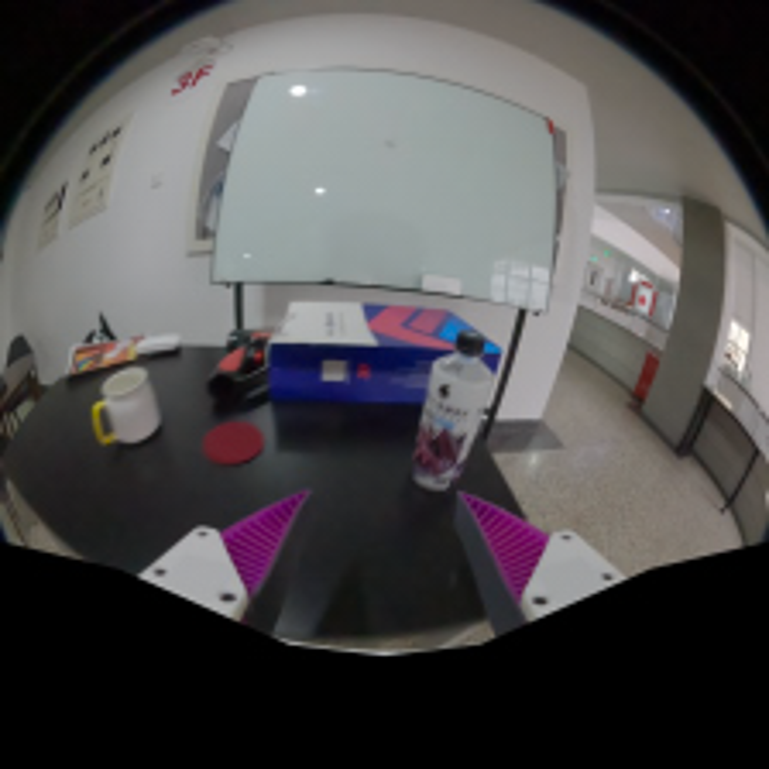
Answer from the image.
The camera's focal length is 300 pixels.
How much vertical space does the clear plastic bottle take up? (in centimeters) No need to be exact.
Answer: 18 centimetres.
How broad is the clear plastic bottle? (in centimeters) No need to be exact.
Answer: 6 centimetres.
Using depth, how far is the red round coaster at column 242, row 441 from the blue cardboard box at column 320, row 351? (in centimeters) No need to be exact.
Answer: 19 centimetres.
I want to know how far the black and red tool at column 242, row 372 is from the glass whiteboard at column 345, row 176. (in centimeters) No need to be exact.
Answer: 71 centimetres.
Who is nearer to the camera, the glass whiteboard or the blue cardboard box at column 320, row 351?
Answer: The blue cardboard box.
